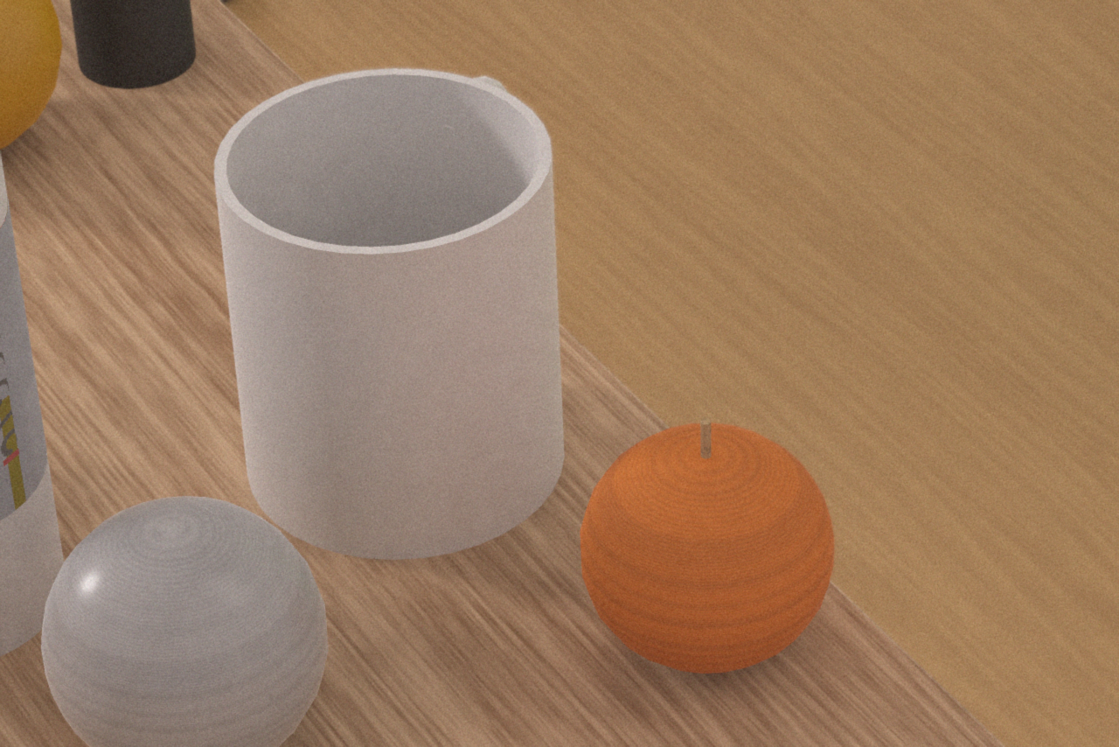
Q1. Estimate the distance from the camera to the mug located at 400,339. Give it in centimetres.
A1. 83.4 cm

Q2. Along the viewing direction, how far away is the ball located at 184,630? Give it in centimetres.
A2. 76.9 cm

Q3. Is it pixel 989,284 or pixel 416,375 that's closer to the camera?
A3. Pixel 416,375

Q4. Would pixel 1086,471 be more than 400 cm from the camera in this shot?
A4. No

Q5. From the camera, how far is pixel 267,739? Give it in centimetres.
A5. 78.8 cm

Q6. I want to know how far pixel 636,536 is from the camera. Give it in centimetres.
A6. 80.6 cm

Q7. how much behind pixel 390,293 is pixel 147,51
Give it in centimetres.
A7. 22.9 cm

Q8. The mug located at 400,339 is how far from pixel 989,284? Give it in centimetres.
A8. 131.0 cm

